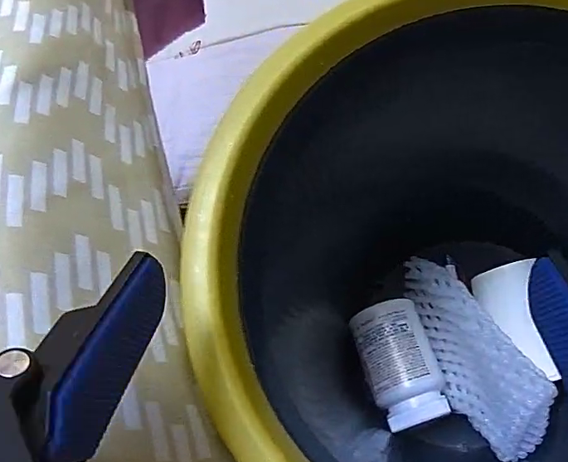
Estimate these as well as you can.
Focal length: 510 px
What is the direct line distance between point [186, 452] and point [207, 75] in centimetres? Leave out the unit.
73.7
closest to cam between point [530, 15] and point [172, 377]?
point [172, 377]
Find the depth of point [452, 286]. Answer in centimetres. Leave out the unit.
31.3
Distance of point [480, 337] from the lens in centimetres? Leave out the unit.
28.6
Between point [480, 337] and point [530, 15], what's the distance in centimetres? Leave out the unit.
18.7
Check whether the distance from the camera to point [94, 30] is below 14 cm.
No.
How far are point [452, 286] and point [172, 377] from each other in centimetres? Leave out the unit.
22.2
